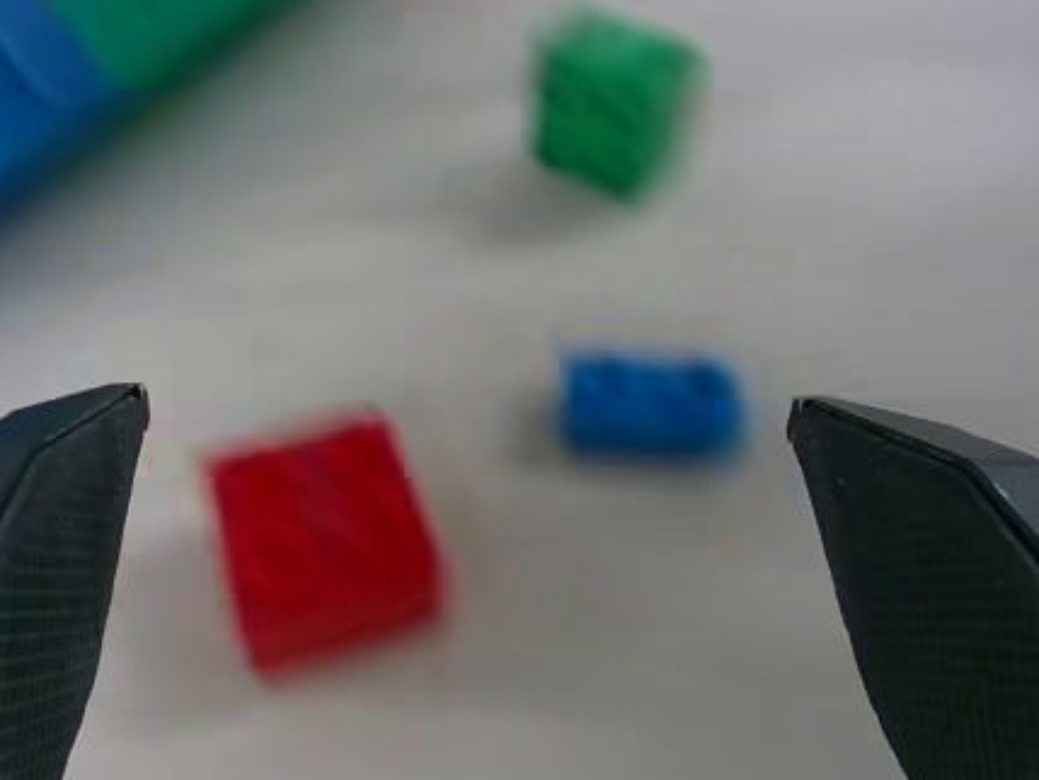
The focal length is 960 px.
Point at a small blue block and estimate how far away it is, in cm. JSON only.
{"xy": [650, 408], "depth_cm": 17.0}
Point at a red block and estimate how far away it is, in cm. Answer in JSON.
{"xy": [333, 565], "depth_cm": 14.4}
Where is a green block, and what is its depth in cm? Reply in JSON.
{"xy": [616, 83], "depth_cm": 20.6}
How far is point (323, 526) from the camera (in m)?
0.15
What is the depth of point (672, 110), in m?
0.21
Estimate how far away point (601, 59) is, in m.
0.21
